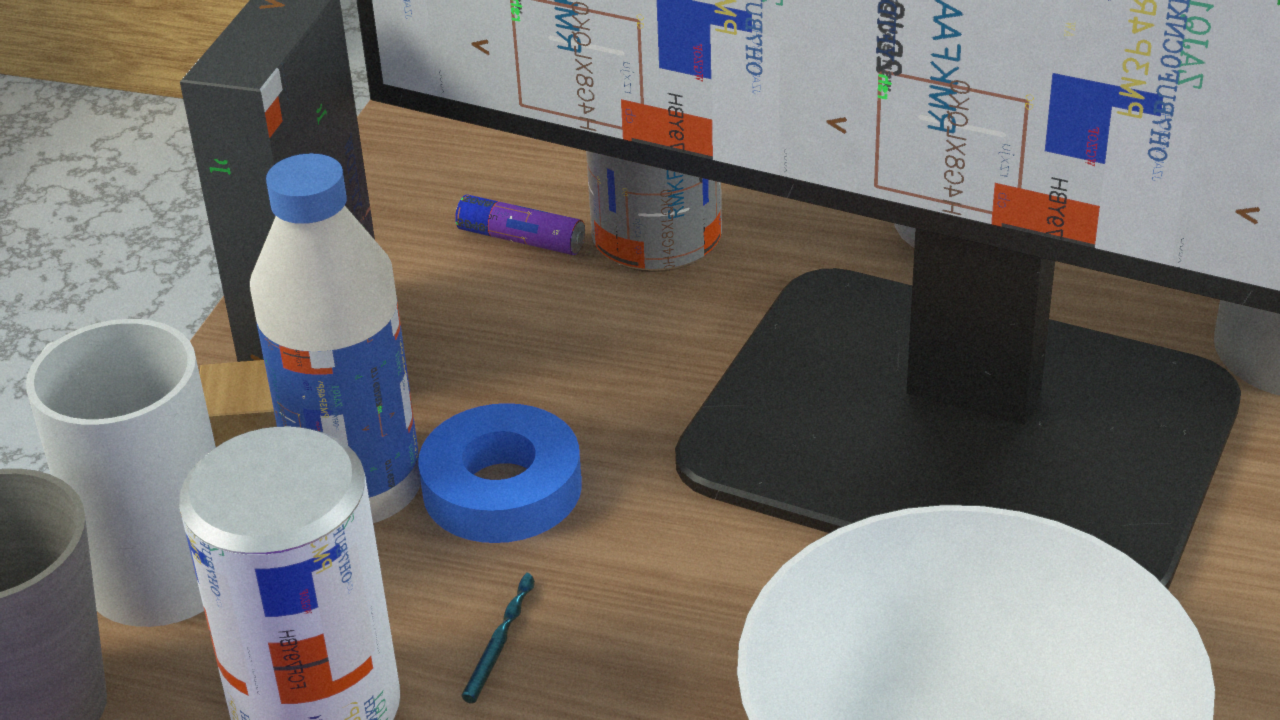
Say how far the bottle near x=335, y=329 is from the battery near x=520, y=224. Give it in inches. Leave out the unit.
9.0

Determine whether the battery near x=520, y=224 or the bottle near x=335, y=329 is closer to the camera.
bottle

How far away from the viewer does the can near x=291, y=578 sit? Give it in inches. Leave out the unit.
28.5

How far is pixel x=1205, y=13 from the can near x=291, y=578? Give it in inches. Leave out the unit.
15.1

